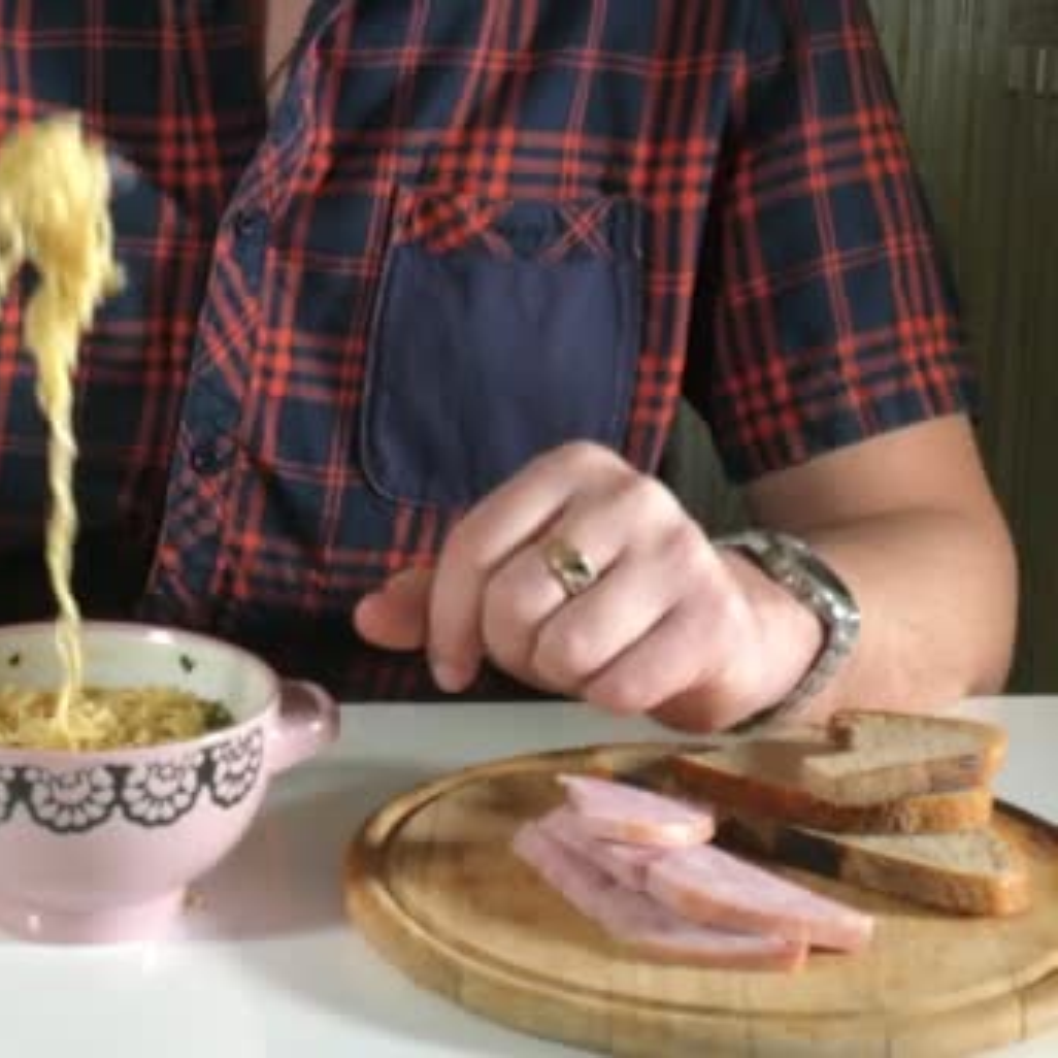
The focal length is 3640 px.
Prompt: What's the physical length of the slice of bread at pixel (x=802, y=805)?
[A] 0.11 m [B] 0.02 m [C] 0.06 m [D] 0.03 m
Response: [A] 0.11 m

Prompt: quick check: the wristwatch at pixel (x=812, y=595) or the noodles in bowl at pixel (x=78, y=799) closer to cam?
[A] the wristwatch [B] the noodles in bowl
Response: [B] the noodles in bowl

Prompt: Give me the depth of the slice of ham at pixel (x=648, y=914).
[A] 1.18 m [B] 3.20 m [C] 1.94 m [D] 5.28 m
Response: [A] 1.18 m

